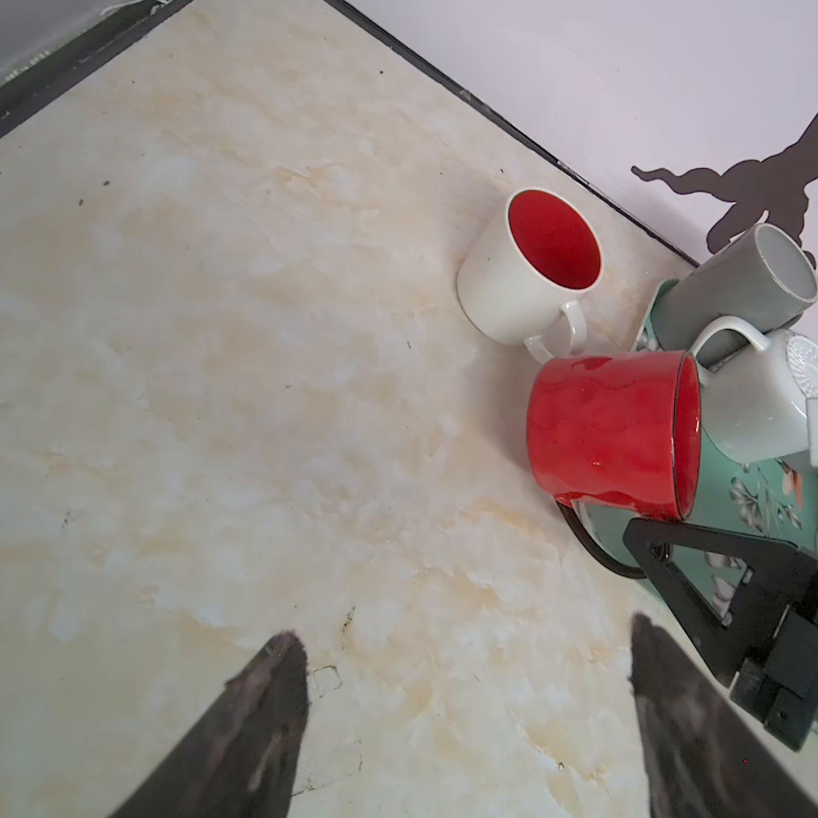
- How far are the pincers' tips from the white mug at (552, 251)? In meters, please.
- 0.337 m
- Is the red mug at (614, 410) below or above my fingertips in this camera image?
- above
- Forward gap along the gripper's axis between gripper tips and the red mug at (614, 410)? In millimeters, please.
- 182 mm
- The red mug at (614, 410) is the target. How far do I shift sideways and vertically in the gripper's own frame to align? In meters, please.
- 0.082 m to the right, then 0.058 m down
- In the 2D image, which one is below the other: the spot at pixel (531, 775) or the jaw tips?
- the spot at pixel (531, 775)
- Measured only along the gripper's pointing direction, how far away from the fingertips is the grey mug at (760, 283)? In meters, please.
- 0.337 m
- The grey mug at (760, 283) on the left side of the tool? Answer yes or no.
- no
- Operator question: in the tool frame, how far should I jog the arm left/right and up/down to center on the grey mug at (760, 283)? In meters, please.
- 0.235 m to the right, then 0.041 m down
